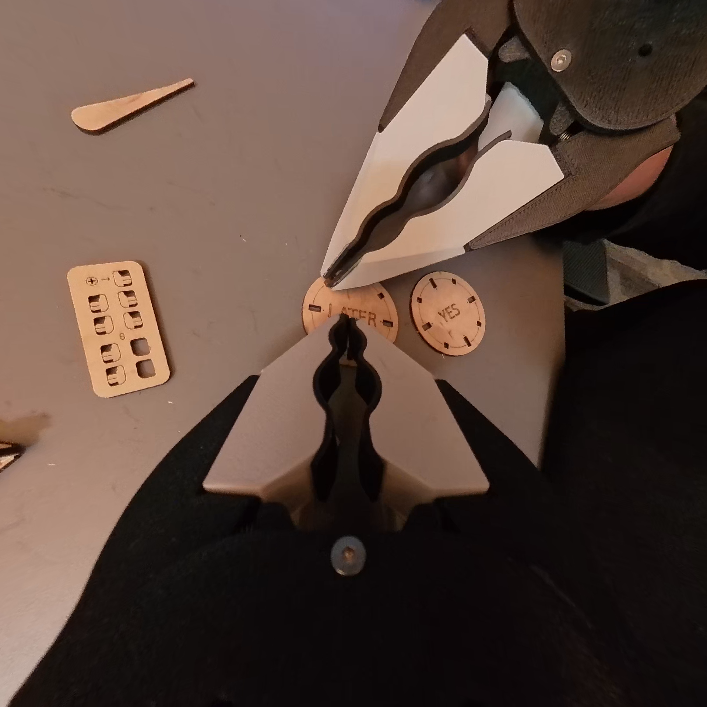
How much distance separates the camera from the teardrop-shaped wooden stick at (130, 107)? In cm, please.
13.7 centimetres
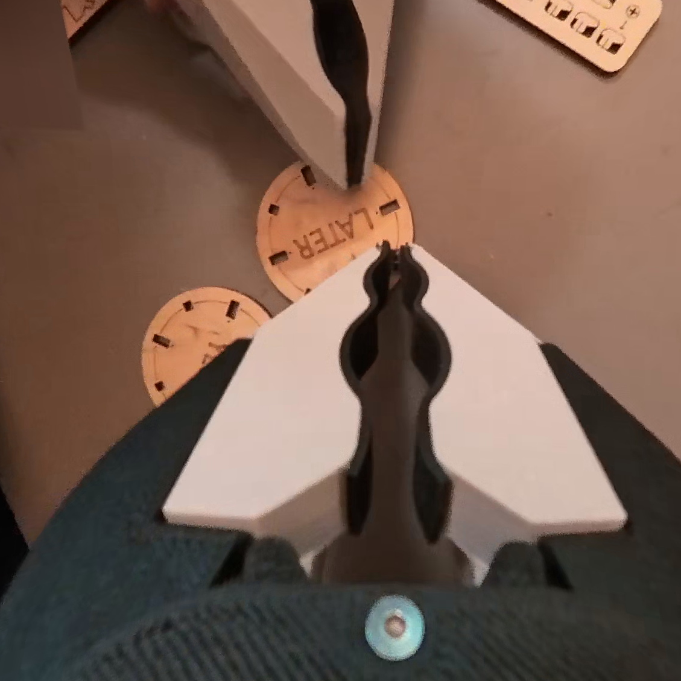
How much distance separates the camera from the rectangular wooden card at (568, 0)? In cm, please.
12.8 centimetres
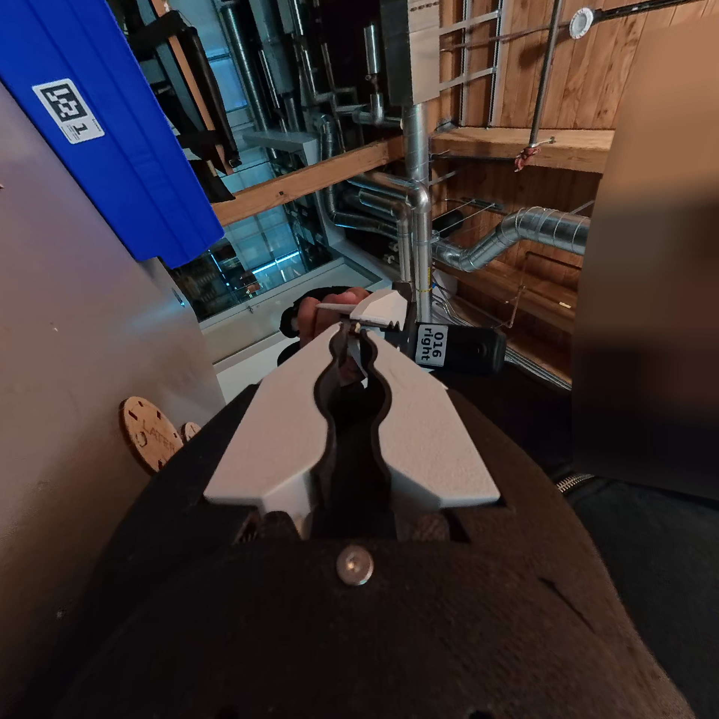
How much distance separates the camera from the round wooden disc at (149, 431)? In cm, please.
15.7 centimetres
